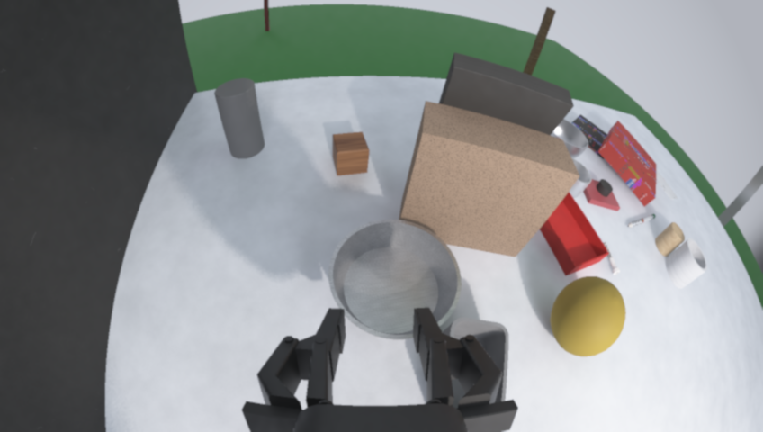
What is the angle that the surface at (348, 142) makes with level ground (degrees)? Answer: 0
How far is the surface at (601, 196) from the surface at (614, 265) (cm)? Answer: 11.8
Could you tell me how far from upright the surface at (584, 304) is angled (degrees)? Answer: 41
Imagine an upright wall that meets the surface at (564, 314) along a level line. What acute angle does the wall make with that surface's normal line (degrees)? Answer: 80
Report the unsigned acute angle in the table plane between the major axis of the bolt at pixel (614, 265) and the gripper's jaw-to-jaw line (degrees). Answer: 89
